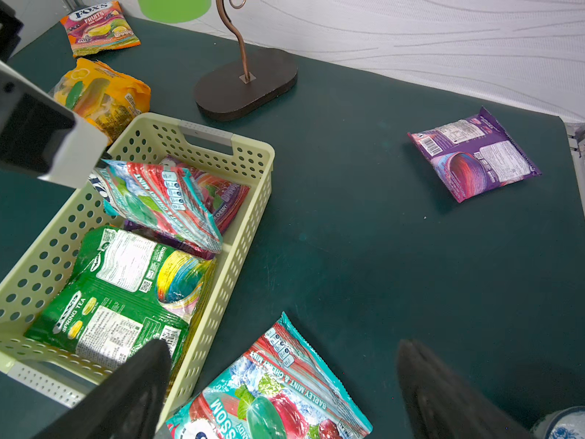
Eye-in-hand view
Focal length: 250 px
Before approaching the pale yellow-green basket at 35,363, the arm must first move 22 cm to the left and 12 cm down.
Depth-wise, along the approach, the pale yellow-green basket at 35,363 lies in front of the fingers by 8 cm.
